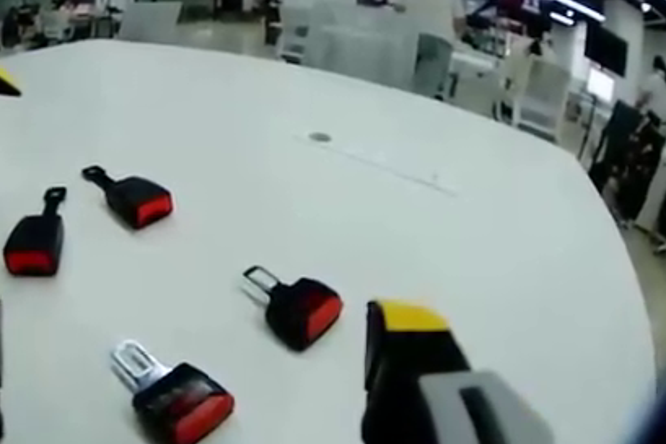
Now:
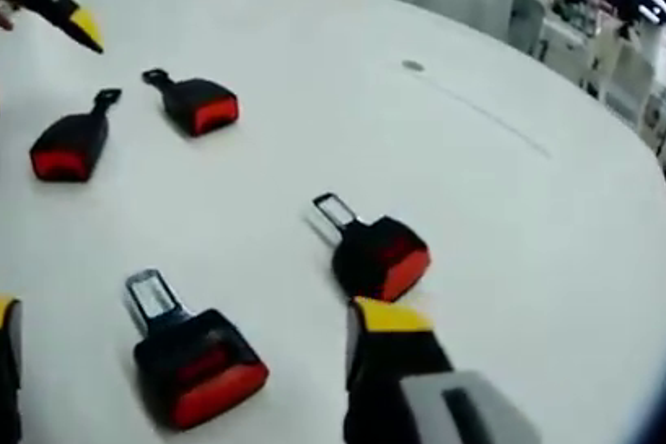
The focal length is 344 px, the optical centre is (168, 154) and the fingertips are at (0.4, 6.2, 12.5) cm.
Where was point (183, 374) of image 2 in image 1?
[173, 409]
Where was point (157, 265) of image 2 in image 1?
[132, 340]
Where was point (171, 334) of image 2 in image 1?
[157, 385]
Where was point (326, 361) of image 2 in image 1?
[274, 389]
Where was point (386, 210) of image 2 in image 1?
[302, 273]
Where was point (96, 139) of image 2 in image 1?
[56, 237]
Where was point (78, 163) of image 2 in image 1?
[46, 259]
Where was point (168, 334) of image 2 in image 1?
[154, 385]
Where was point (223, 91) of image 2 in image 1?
[158, 189]
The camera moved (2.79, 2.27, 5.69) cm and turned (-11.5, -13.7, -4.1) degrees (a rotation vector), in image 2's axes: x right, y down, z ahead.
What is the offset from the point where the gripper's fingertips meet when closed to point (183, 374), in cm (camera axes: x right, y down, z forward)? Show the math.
Match in image 1: (173, 409)
Lens distortion: too large to triangulate
Depth ≈ 11.8 cm
Right of the camera ≈ 0.6 cm
Down from the camera ≈ 8.9 cm
Offset = (right, down, depth) - fingertips = (0.6, 8.9, 11.8) - (0.4, 6.2, 12.5) = (0.2, 2.7, -0.7) cm
Would closing now pinch that exact spot? no
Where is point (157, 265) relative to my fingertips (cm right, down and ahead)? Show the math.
Match in image 1: (132, 340)
Lens distortion: too large to triangulate
Depth ≈ 20.0 cm
Right of the camera ≈ -0.7 cm
Down from the camera ≈ 6.7 cm
Offset = (right, down, depth) - fingertips = (-0.7, 6.7, 20.0) - (0.4, 6.2, 12.5) = (-1.1, 0.5, 7.5) cm
Would closing now pinch that exact spot? no
